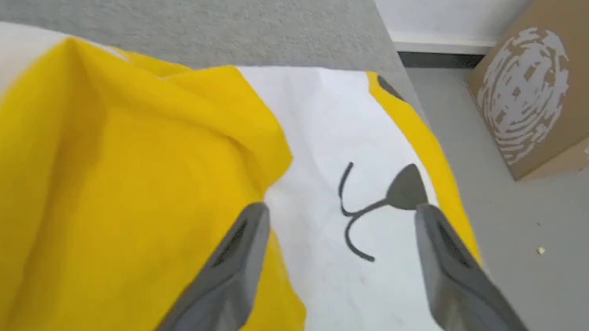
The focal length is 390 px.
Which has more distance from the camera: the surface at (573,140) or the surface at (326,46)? Of the surface at (326,46) and the surface at (573,140), the one with the larger depth is the surface at (573,140).
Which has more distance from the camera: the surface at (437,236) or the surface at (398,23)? Of the surface at (398,23) and the surface at (437,236), the one with the larger depth is the surface at (398,23).
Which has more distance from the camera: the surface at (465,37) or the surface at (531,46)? Of the surface at (531,46) and the surface at (465,37), the one with the larger depth is the surface at (465,37).
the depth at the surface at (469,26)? The estimated depth of the surface at (469,26) from the camera is 73.5 cm.
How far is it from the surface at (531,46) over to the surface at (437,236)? The straight-line distance between the surface at (531,46) and the surface at (437,236) is 73.9 cm.
